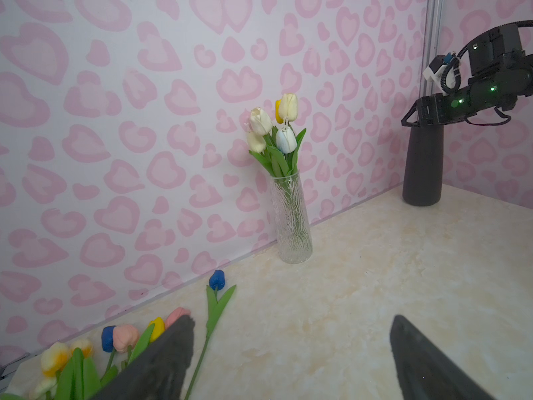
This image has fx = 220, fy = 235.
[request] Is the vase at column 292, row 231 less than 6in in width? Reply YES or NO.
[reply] YES
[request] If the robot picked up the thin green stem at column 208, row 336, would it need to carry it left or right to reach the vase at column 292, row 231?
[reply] right
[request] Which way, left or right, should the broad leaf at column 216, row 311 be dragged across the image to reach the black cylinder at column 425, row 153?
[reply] right
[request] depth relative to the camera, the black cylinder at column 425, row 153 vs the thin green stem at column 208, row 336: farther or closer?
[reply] farther
